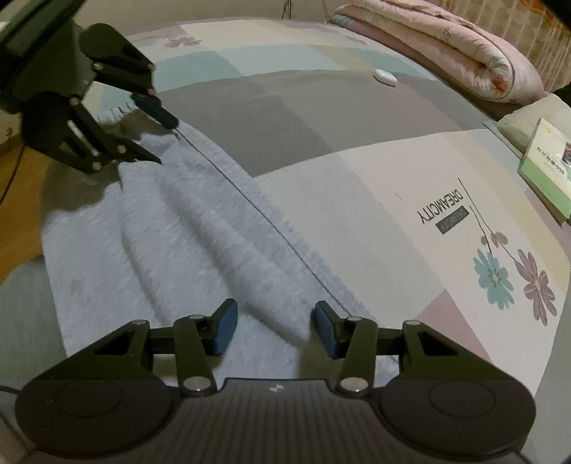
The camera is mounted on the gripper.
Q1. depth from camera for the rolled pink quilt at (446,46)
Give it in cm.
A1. Looks like 55.7 cm.

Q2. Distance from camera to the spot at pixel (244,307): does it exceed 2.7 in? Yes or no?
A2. Yes.

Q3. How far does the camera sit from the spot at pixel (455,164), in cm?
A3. Roughly 31.4 cm.

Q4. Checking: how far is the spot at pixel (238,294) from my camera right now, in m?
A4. Roughly 0.166 m.

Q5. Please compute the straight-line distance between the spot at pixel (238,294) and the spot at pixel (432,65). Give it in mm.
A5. About 982 mm apart.

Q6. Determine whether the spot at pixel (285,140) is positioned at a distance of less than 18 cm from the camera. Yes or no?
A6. No.

